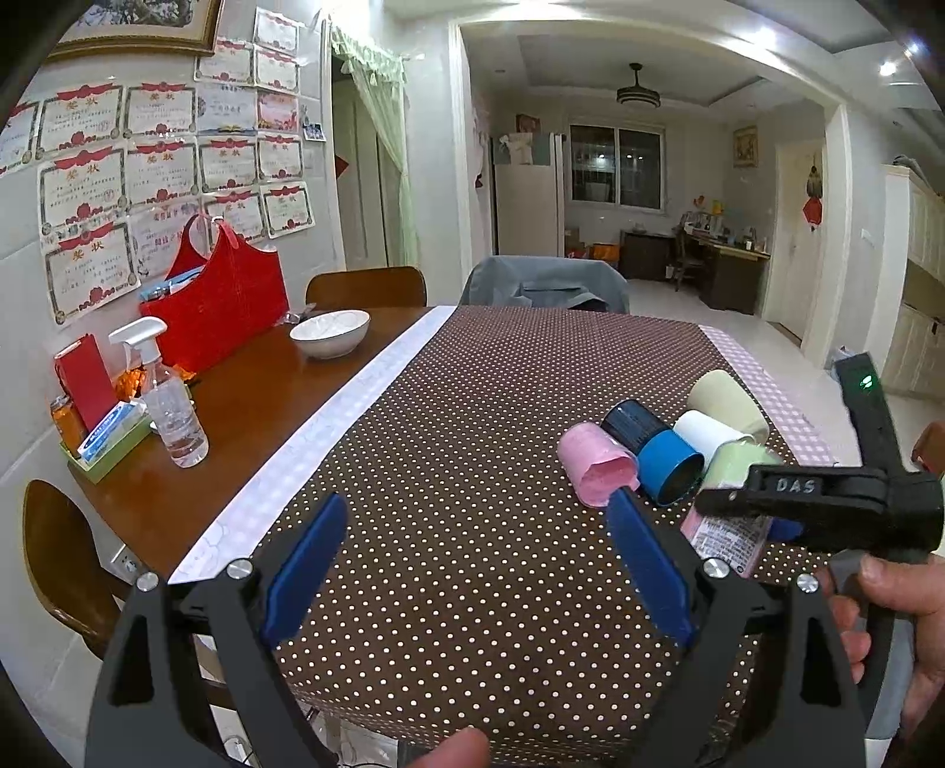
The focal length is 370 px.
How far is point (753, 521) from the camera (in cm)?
17.1
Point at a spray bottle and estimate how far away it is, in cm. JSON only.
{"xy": [168, 407], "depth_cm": 36.3}
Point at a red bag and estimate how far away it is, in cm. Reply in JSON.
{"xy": [222, 303], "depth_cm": 70.5}
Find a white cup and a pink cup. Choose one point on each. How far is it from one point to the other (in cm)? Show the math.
White cup: pixel (711, 435), depth ~ 32.0 cm
Pink cup: pixel (596, 467), depth ~ 31.0 cm
Offset across the image ~ 13.9 cm
Depth offset = 32.0 - 31.0 = 1.0 cm
Total distance = sqrt(offset across the image**2 + depth offset**2) = sqrt(13.9**2 + 1.0**2) = 13.9 cm
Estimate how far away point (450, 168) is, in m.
2.08
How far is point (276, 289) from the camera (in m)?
0.89
